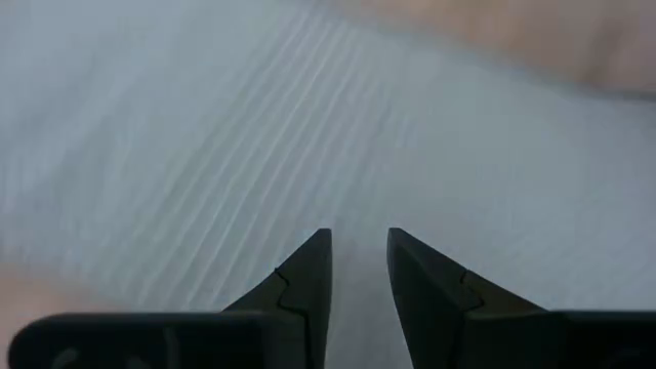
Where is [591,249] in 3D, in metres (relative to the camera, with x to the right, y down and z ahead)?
(0.111, 0.026, 0.140)

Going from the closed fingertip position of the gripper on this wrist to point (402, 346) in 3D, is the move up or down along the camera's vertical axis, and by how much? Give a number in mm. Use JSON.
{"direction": "down", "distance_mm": 35}

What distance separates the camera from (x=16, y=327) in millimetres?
106

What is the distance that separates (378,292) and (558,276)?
76mm

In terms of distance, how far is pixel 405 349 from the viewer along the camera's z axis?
0.113 metres

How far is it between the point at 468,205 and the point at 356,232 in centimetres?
5.2

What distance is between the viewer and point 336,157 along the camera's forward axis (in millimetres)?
146

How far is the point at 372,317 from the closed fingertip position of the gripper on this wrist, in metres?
0.027

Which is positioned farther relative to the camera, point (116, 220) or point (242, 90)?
point (242, 90)

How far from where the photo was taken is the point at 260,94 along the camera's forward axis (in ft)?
0.513

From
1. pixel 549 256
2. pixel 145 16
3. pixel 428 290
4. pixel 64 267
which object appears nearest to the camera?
pixel 428 290

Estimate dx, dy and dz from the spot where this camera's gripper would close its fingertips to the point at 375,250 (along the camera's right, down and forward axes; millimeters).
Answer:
(7, 5, 18)

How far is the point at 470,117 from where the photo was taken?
164 mm

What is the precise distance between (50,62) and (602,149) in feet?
0.880

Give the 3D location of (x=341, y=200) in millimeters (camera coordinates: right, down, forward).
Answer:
(5, 5, 137)

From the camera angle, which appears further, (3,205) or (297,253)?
(3,205)

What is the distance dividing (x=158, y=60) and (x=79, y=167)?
0.204 feet

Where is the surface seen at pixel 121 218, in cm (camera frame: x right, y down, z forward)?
(-7.9, 1.2, 12.4)

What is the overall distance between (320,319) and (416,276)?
2.5cm

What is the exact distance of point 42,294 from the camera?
11.1 cm

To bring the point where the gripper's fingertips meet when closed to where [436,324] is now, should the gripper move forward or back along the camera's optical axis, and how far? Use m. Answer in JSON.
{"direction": "back", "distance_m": 0.040}

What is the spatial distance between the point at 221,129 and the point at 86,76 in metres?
0.069

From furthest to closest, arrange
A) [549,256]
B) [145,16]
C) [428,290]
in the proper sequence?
[145,16] → [549,256] → [428,290]

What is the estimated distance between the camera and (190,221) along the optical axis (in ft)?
0.416

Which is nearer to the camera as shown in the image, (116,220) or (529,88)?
(116,220)

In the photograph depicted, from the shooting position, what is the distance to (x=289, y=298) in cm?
6.2

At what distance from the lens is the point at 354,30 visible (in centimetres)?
18.2
